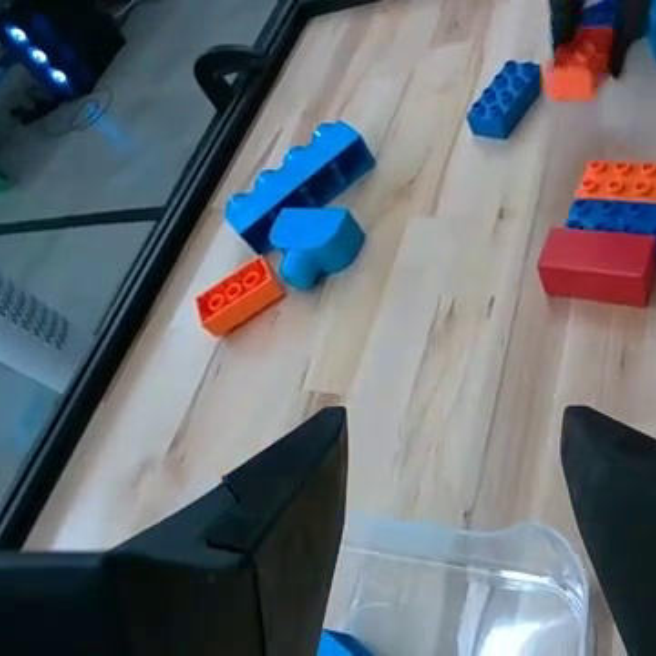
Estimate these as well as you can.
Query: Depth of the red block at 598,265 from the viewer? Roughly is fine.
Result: Approximately 33 cm.
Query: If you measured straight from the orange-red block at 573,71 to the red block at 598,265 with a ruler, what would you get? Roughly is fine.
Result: Just about 14 cm.
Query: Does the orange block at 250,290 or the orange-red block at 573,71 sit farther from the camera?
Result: Looks like the orange block.
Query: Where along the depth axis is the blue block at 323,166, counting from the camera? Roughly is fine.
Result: It's roughly 48 cm from the lens.
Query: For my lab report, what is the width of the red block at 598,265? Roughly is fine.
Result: 4 cm or so.
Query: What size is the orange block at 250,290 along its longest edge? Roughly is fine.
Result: It's 6 cm long.
